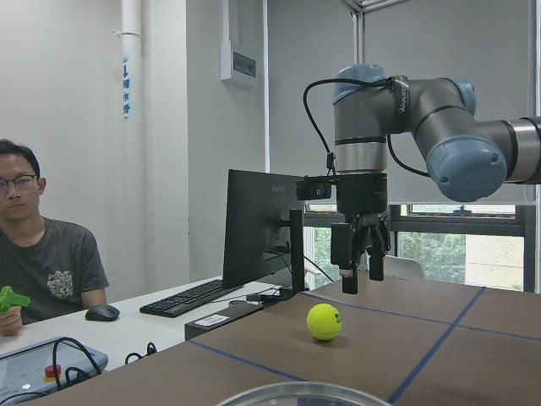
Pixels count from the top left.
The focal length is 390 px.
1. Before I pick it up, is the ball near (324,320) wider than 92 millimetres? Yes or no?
no
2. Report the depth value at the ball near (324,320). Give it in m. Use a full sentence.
Measured from the camera, the ball near (324,320) is 0.74 metres away.
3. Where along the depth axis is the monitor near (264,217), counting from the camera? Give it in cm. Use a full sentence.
The monitor near (264,217) sits 118 centimetres from the camera.
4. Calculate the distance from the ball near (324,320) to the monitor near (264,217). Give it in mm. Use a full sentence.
The ball near (324,320) and the monitor near (264,217) are 497 millimetres apart.
